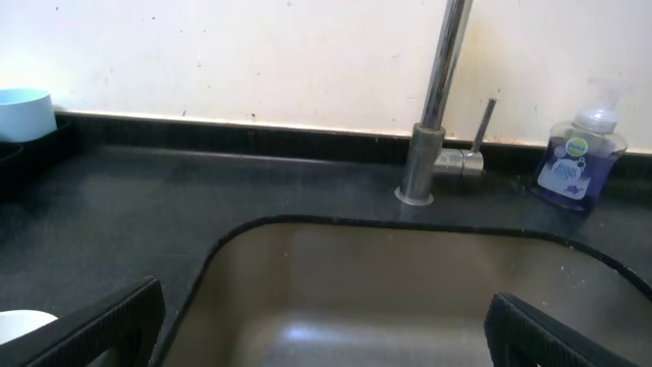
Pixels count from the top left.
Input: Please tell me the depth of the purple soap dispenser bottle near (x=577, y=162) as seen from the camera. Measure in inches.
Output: 16.5
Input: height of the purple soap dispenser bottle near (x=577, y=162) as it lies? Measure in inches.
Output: 4.6
